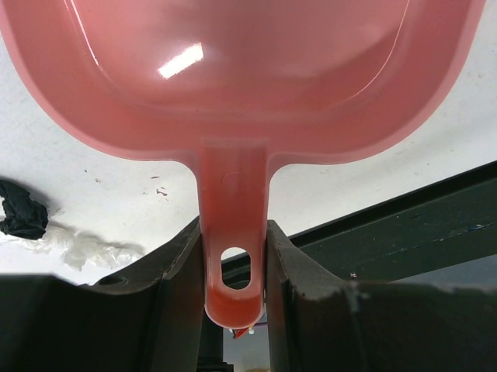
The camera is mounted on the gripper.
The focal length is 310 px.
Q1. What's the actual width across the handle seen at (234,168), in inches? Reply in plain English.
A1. The span of the handle seen at (234,168) from edge to edge is 0.9 in.

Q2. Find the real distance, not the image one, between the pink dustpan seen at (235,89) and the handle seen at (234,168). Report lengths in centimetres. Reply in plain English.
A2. Straight-line distance, the pink dustpan seen at (235,89) to the handle seen at (234,168): 3.8 cm.

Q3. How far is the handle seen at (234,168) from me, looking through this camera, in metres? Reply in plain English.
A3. The handle seen at (234,168) lies at roughly 0.108 m from the camera.

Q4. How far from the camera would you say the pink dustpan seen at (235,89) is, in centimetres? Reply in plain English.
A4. Along the camera's viewing axis, the pink dustpan seen at (235,89) is 12.5 cm out.

